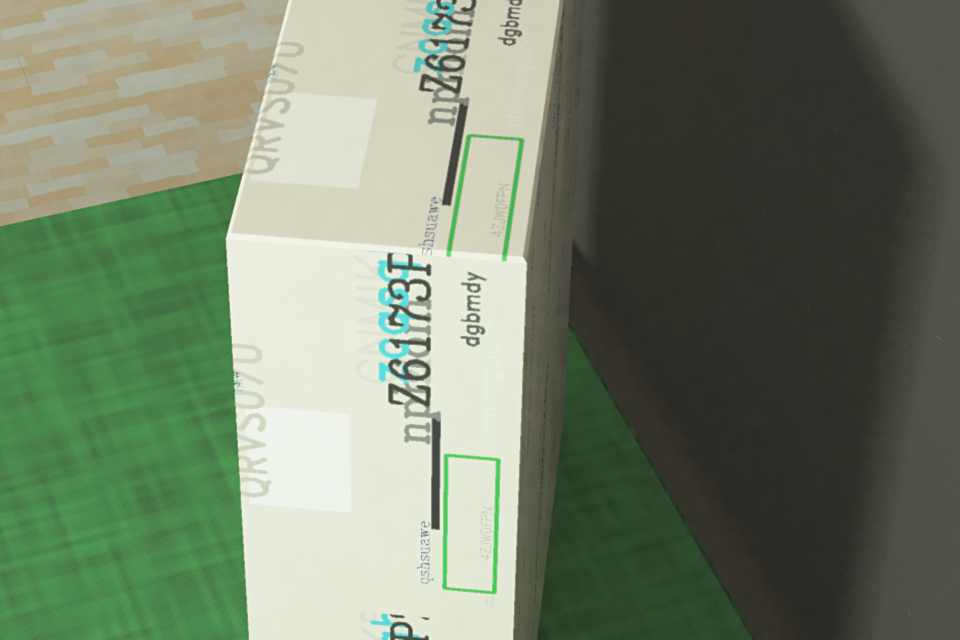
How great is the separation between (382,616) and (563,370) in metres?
0.179

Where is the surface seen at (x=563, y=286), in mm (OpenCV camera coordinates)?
(21, -8, 711)

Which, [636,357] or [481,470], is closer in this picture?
[481,470]

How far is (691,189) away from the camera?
758 millimetres

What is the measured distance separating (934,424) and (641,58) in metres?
0.169

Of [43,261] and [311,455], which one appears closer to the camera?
[311,455]

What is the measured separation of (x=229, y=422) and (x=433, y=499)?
0.747ft

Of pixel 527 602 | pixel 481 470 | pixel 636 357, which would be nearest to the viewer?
pixel 481 470

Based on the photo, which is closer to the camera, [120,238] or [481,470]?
[481,470]

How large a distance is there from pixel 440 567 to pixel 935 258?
0.133 meters

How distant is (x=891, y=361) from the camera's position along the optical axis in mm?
660

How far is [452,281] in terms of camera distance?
1.734 ft

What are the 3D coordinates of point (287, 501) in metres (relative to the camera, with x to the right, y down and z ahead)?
(-0.039, 0.037, 0.573)

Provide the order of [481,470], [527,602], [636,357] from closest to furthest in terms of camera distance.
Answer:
[481,470], [527,602], [636,357]

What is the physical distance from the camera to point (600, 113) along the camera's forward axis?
2.669 ft

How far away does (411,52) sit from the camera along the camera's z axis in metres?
0.569

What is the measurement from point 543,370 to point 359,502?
3.10 inches

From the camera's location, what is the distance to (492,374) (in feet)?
1.783

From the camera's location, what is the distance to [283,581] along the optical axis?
589 mm

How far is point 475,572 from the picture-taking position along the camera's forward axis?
581 mm

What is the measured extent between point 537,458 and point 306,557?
0.255 ft

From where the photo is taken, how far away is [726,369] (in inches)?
30.08

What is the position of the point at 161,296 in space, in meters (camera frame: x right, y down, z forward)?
(-0.093, -0.007, 0.826)
